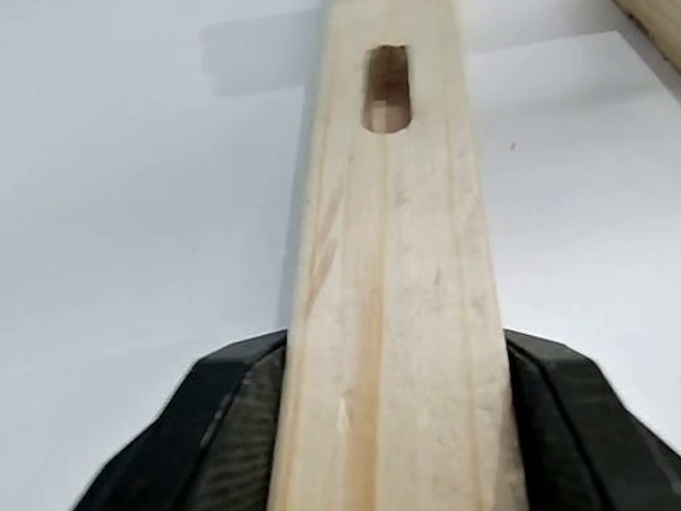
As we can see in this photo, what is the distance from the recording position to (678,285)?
103 millimetres

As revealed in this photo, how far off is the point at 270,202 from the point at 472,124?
6.0cm

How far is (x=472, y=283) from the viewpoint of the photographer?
0.086m

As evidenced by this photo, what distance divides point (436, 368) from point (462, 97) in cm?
7.6

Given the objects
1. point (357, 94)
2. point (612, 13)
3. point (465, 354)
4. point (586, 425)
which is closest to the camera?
point (586, 425)

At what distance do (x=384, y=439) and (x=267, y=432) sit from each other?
2.1 cm

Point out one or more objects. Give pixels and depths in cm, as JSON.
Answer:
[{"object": "loose leg", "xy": [390, 223], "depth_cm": 9.8}]

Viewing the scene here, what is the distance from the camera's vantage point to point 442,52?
5.16 inches

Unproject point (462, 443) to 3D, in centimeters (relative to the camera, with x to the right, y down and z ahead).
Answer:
(2.0, 3.2, 6.9)

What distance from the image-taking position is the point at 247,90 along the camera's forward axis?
0.164 meters

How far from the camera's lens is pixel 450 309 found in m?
0.084

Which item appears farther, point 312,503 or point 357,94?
point 357,94

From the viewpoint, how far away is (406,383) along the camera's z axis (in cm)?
7.7

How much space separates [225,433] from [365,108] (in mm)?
90

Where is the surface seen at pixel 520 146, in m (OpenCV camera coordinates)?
(0.057, -0.034, 0.139)

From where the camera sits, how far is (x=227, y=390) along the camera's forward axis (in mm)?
69

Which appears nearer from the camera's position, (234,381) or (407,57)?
(234,381)

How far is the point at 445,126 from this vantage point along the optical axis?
4.46 inches
